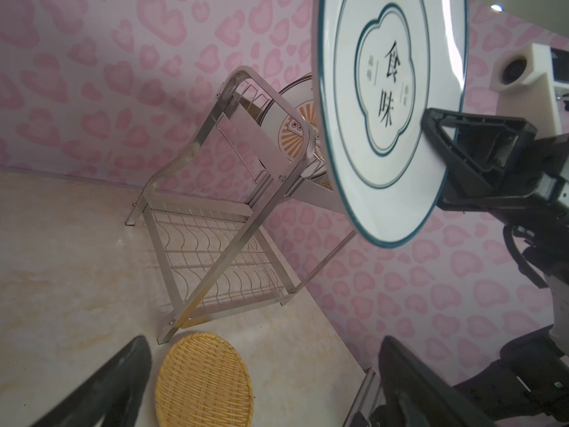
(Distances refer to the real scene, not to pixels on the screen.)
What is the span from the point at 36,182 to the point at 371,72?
61.2 cm

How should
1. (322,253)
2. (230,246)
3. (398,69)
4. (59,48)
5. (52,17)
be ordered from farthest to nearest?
1. (322,253)
2. (59,48)
3. (52,17)
4. (230,246)
5. (398,69)

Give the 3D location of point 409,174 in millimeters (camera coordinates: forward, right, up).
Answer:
(190, 93, 28)

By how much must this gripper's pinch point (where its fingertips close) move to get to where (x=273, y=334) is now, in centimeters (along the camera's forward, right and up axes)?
(50.8, -2.1, -23.5)

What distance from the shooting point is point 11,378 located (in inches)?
9.88

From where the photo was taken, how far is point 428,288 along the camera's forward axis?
2.493 feet

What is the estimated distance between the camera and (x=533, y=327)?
0.649 m

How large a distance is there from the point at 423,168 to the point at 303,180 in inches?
5.15

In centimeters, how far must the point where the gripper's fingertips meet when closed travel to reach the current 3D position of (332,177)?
7.4

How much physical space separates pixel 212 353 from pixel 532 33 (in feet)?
3.460

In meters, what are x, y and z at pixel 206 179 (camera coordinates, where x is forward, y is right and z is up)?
(0.811, -0.277, 0.112)

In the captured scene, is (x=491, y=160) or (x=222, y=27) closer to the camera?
(x=491, y=160)

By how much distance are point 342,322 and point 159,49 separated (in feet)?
3.027

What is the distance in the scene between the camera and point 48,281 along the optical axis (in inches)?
13.27

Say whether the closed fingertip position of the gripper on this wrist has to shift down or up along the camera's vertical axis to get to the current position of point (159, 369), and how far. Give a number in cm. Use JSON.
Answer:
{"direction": "down", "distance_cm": 17.5}

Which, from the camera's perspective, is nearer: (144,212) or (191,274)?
(144,212)

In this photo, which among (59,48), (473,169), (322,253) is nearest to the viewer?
(473,169)

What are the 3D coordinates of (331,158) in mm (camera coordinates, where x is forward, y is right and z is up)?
(107, 20, 23)

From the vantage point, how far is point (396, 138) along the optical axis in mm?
178

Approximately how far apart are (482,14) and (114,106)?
1005mm

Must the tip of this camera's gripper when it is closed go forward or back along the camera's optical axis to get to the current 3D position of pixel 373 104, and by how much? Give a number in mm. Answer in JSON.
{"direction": "forward", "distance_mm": 54}

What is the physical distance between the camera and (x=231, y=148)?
0.792 meters

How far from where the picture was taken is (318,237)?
941 mm

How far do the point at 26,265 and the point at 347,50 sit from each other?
1.637 feet

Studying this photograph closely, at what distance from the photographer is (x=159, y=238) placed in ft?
1.525

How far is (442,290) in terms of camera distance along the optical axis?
74.4cm

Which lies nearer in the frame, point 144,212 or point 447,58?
point 447,58
